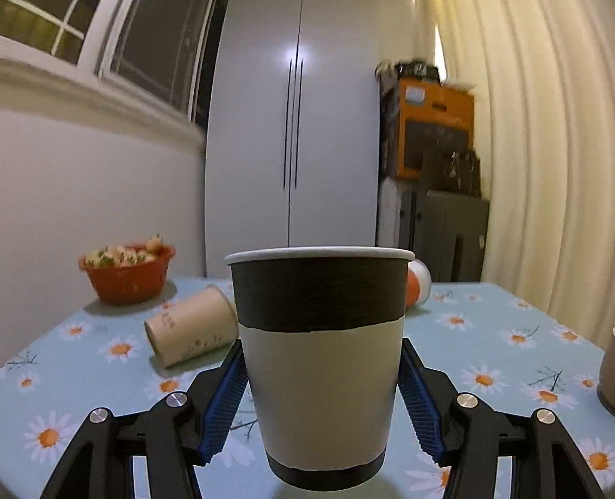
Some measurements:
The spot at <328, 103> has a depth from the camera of 150.3cm.
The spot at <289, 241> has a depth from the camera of 165.1cm.
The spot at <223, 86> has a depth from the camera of 147.0cm.
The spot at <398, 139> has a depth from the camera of 130.6cm.
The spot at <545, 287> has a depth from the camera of 77.4cm.
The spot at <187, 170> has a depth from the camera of 140.3cm.
